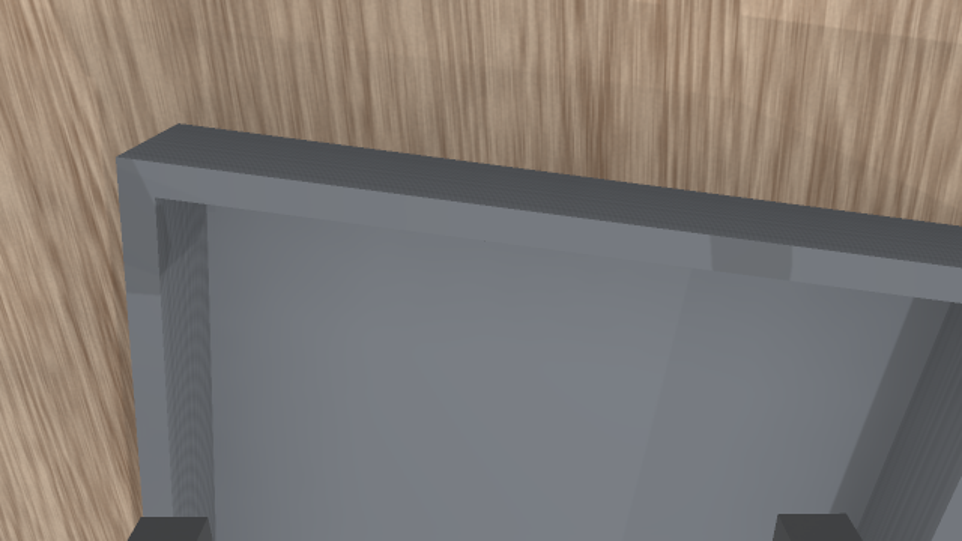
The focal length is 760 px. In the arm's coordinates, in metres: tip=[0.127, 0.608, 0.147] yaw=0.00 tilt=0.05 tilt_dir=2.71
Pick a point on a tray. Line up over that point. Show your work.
Tray: at (526, 352)
Where the gripper would land: (500, 383)
Offset right in the image ≈ 0.006 m
Offset up in the image ≈ 0.009 m
Image right, in the arm's axes = (cos(yaw), sin(yaw)) = (cos(0.00), sin(0.00)) = (1.000, 0.000)
Image up, in the arm's axes = (-sin(yaw), cos(yaw)) = (0.000, 1.000)
Move = offset right × image right + offset up × image up = 0.006 × (1.000, 0.000) + 0.009 × (0.000, 1.000) = (0.006, 0.009) m
Target = tip + move = (0.127, 0.608) + (0.006, 0.009) = (0.133, 0.617) m
Length of the move = √(0.006² + 0.009²) = 0.011 m
Lined up before the move (within 0.02 m)? 0.011 < 0.02, so yes
